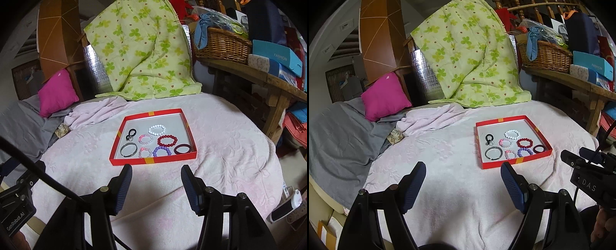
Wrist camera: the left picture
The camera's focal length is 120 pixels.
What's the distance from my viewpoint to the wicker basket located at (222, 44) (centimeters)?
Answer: 46.1 centimeters
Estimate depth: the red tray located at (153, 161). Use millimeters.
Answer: 334 millimeters
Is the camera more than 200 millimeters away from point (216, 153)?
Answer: Yes
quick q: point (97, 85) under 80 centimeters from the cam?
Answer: No
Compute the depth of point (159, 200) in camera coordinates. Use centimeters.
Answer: 24.8 centimeters
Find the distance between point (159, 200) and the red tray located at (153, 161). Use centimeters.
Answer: 11.8 centimeters
